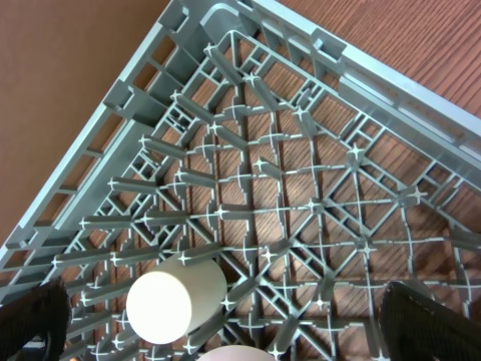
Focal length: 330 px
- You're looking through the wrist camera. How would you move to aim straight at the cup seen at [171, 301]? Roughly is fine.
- The gripper is lined up with the cup seen at [171, 301] once it moves 2 inches left and 5 inches down.
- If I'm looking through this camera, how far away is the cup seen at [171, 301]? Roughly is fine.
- Looking through the camera, the cup seen at [171, 301] is about 10 inches away.
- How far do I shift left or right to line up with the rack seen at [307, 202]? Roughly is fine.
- Compared with the fingertips, the rack seen at [307, 202] sits off to the side by 3 inches right.
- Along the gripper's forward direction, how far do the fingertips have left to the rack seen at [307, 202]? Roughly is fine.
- Depth-wise, along the approach, the rack seen at [307, 202] lies in front of the fingers by 9 inches.
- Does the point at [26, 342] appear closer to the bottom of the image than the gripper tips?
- Yes.
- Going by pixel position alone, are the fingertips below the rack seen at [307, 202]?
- Yes.
